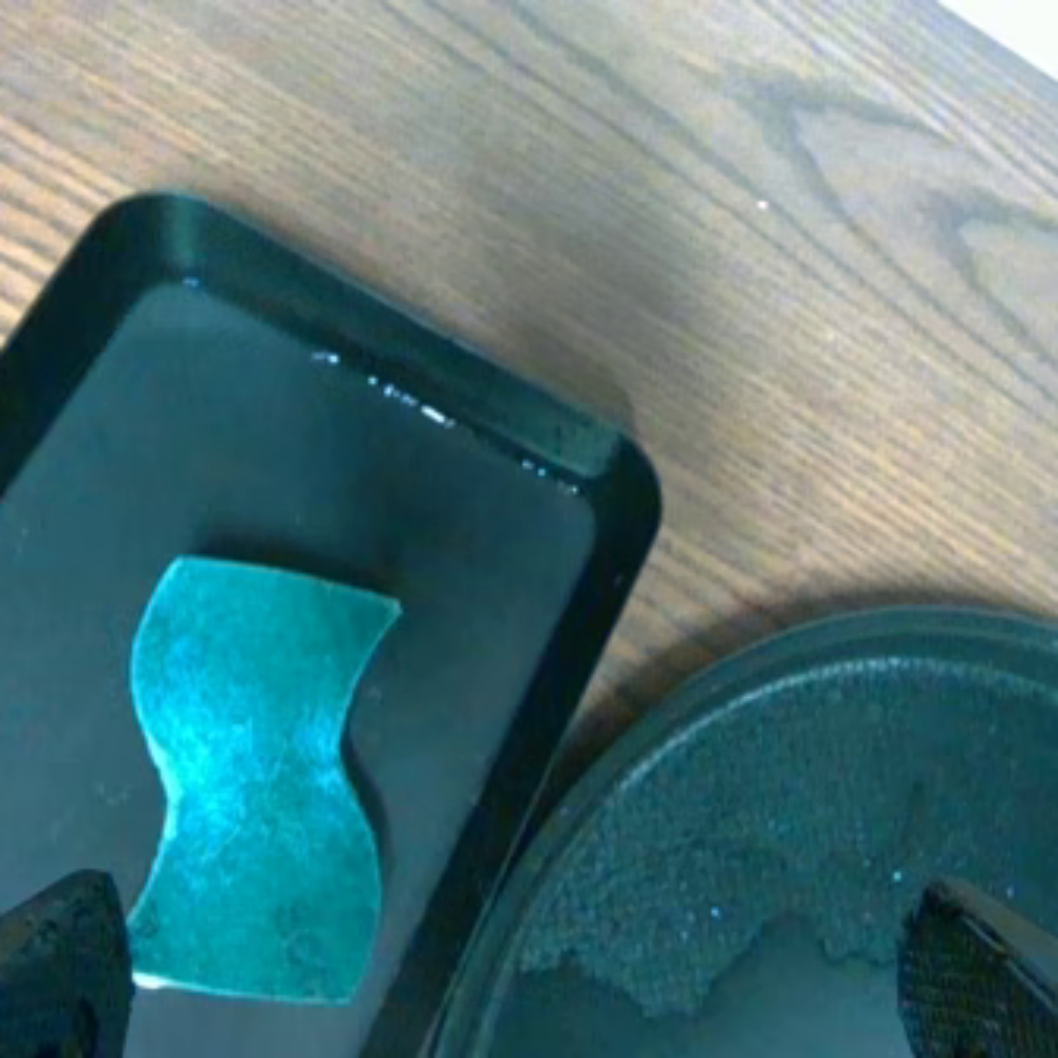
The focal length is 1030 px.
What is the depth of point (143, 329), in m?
0.33
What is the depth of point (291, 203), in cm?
34.8
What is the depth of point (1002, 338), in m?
0.41
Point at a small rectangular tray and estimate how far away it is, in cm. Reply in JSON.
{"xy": [218, 410], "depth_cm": 32.6}
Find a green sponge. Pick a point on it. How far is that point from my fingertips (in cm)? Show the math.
Where the fingertips would meet: pixel (507, 931), depth ≈ 9.5 cm
Green sponge: pixel (253, 914), depth ≈ 27.0 cm
Ahead = object depth − fingertip depth = 27.0 − 9.5 = 17.5 cm
Right of the fingertips ≈ -6.9 cm
Down from the fingertips ≈ 5.8 cm
Straight-line distance = √(ahead² + right² + down²) = √(17.5² + (-6.9)² + 5.8²) = 19.7 cm
